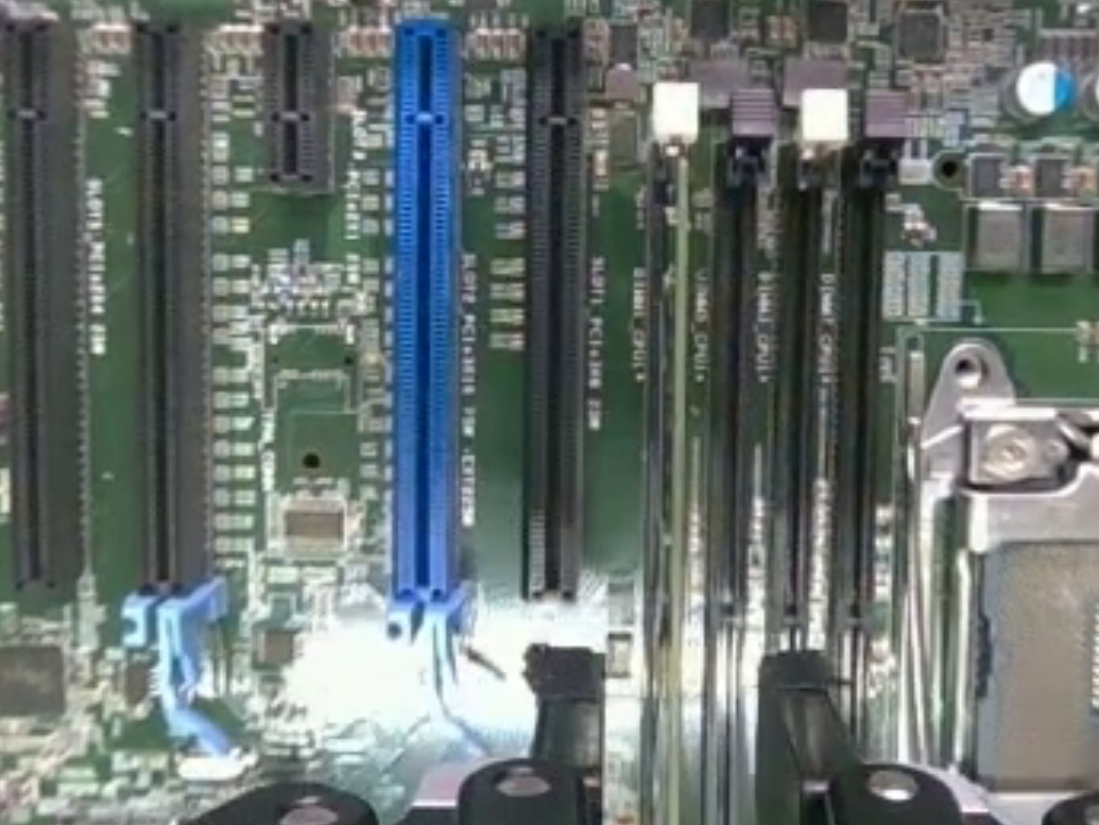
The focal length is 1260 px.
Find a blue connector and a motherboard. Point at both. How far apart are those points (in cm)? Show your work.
Blue connector: at (425, 49), depth ≈ 19.5 cm
Motherboard: at (899, 320), depth ≈ 20.5 cm
Offset across the image ≈ 8.7 cm
Depth offset = 20.5 - 19.5 = 1.0 cm
Straight-line distance = √(offset across the image² + depth offset²) = √(8.7² + 1.0²) = 8.8 cm
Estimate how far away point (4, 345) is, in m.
0.204
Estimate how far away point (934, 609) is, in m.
0.206
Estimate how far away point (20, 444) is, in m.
0.198
